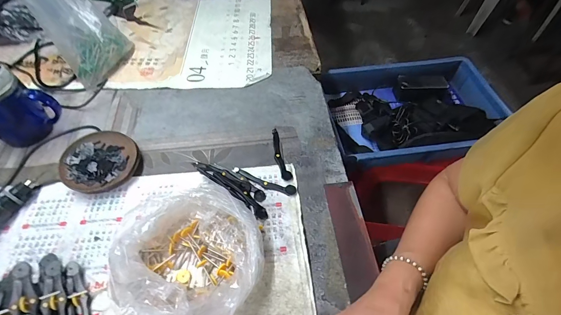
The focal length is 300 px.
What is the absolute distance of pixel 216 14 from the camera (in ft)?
2.550

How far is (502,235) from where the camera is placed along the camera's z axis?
0.243 meters

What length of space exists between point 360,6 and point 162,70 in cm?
156.3

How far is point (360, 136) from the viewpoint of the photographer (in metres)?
0.755

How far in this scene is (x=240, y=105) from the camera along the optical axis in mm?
594

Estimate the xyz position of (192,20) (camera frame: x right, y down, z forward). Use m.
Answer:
(-0.222, -0.346, 0.760)

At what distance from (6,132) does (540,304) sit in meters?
0.716

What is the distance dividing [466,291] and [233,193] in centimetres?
31.9

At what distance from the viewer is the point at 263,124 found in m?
0.566

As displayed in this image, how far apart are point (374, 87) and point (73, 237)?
75.6 centimetres

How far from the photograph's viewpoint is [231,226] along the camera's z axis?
0.412 meters

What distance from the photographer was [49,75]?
2.069ft

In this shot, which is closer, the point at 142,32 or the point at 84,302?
the point at 84,302

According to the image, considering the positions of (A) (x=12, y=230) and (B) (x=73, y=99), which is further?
(B) (x=73, y=99)

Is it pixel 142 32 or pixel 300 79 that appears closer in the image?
pixel 300 79

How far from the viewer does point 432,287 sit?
0.991ft

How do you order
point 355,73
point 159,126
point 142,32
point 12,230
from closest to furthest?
point 12,230
point 159,126
point 142,32
point 355,73

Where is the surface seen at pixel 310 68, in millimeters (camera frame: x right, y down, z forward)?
(66, -198, 668)

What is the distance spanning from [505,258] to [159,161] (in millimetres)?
484

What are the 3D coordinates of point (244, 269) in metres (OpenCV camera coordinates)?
(-0.045, 0.138, 0.371)

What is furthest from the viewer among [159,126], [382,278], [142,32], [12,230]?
[142,32]

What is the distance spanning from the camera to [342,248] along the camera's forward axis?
0.428 m

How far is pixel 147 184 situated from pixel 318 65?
17.03 inches
